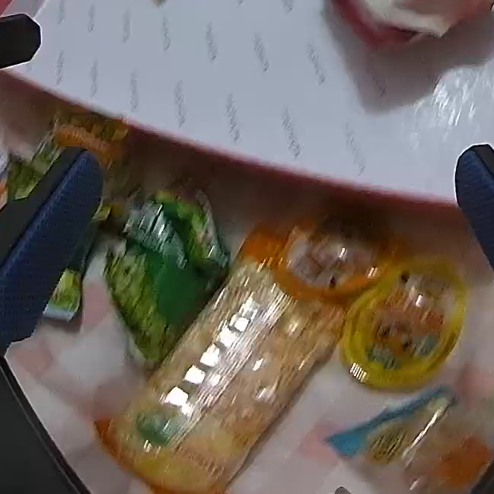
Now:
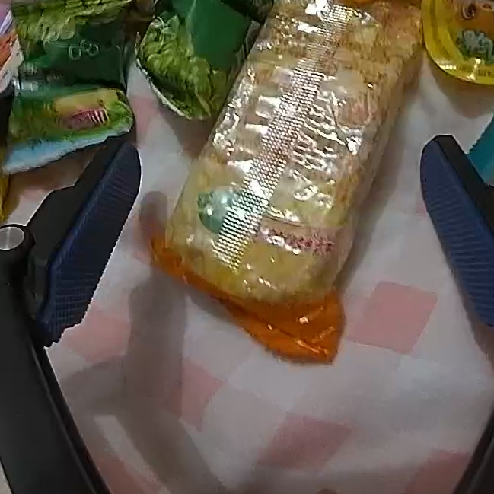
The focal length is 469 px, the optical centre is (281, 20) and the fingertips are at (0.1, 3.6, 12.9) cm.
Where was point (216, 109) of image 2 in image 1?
[164, 354]
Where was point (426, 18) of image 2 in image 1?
[348, 323]
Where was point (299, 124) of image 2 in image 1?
[225, 384]
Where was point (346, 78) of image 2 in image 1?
[269, 361]
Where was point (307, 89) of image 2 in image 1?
[238, 360]
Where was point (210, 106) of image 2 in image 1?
[160, 352]
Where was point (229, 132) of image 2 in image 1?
[171, 375]
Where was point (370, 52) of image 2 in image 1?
[293, 343]
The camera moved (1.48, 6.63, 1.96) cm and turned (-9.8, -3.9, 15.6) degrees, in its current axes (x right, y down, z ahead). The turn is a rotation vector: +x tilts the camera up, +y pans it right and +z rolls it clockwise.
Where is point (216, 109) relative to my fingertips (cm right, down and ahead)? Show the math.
Same point in image 1: (164, 354)
Lens distortion: too large to triangulate
Depth by eye ≈ 11.7 cm
Right of the camera = (x - centre x) * depth / focal length = (216 - 281) * 11.7 / 469 = -1.6 cm
Down from the camera = (y - centre y) * depth / focal length = (109 - 20) * 11.7 / 469 = 2.2 cm
From the fingertips = (right, down, depth) - fingertips = (-1.6, 2.2, 11.7) - (0.1, 3.6, 12.9) = (-1.7, -1.4, -1.2) cm
Would closing now pinch that exact spot? maybe
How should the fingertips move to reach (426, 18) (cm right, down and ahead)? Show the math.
Same point in image 1: (348, 323)
Lens distortion: too large to triangulate
Depth by eye ≈ 12.1 cm
Right of the camera ≈ 3.9 cm
Down from the camera ≈ -0.1 cm
From the fingertips = (right, down, depth) - fingertips = (3.9, -0.1, 12.1) - (0.1, 3.6, 12.9) = (3.8, -3.7, -0.8) cm
Would closing now pinch that exact spot? no
